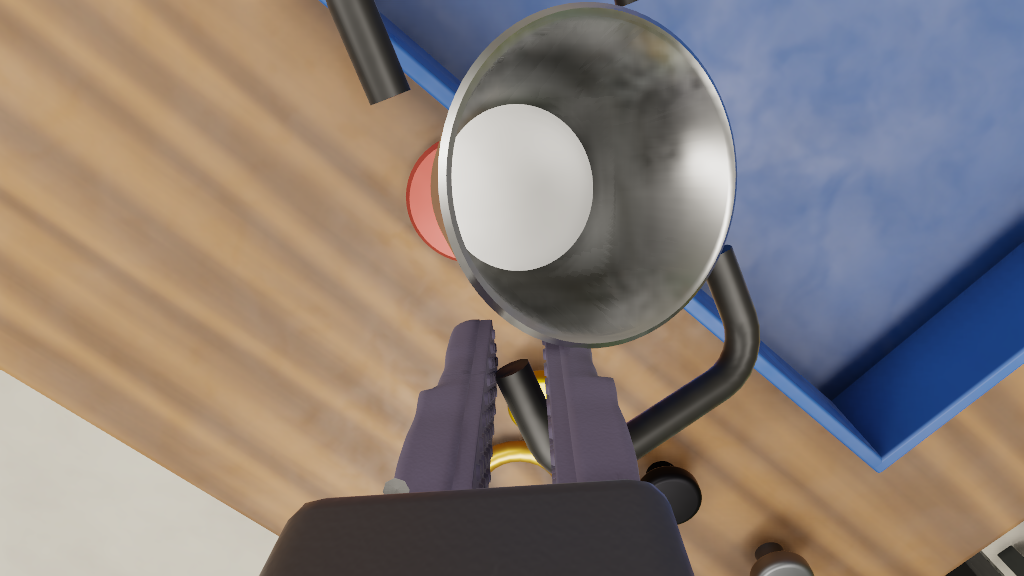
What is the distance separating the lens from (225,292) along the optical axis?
0.376m

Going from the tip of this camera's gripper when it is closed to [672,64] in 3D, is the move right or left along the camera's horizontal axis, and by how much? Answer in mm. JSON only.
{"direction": "right", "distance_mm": 38}

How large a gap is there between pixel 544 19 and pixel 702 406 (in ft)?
0.363

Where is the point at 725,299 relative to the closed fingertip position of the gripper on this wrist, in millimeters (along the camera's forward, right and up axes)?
(5, 60, 12)

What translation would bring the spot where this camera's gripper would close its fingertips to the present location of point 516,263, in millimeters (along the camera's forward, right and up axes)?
(21, -1, 23)

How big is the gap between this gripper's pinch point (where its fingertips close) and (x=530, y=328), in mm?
31

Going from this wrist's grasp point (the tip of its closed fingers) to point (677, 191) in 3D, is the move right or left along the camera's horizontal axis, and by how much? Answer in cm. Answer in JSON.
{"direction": "right", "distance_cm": 4.4}

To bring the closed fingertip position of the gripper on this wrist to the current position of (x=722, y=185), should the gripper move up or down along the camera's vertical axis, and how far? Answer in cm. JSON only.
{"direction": "up", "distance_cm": 4.2}

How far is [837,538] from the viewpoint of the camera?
0.433 meters

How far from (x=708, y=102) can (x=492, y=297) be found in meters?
0.075

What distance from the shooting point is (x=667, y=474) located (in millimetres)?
384

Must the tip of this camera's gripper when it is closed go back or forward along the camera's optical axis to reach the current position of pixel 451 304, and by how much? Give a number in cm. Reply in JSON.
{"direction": "forward", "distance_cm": 20.8}

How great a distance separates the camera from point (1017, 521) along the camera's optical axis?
1.391ft

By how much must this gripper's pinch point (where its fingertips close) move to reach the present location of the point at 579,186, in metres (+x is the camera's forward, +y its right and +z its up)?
(0.027, 0.020, 0.049)

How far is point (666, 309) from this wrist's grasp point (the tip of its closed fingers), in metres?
0.042

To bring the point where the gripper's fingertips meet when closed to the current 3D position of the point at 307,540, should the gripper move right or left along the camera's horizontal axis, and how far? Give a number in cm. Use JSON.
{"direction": "left", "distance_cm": 1.8}

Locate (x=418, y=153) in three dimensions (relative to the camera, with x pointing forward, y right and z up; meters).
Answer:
(0.343, -0.054, 0.077)

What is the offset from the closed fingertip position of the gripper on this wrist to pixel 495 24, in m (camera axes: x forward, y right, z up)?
(0.139, -0.011, 0.151)

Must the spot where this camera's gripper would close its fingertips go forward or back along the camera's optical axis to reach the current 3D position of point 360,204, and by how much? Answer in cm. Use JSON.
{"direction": "forward", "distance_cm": 18.6}

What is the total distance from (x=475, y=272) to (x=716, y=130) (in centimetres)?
7.4
